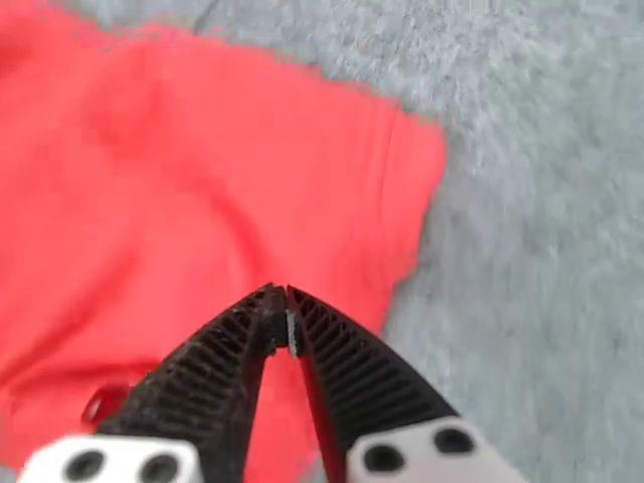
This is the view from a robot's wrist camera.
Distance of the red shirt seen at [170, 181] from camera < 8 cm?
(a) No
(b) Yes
(a)
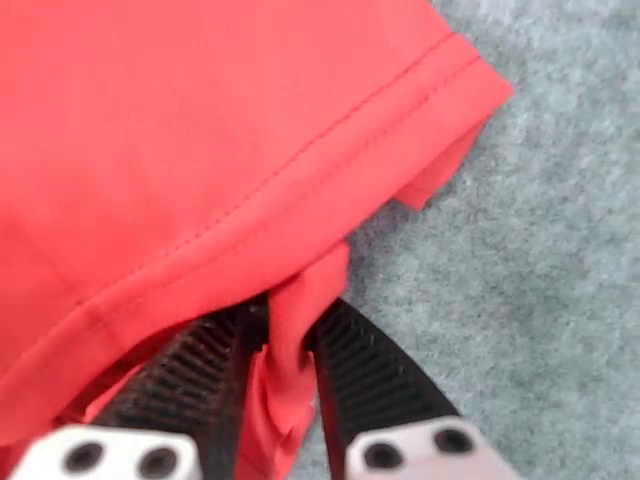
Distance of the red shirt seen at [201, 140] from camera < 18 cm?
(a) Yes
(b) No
(a)
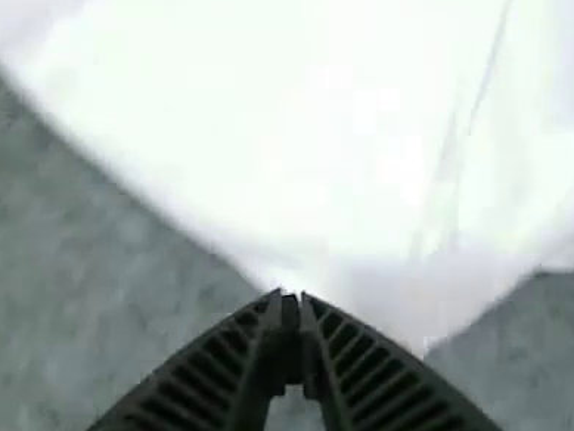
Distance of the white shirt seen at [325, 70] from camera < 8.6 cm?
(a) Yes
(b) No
(b)
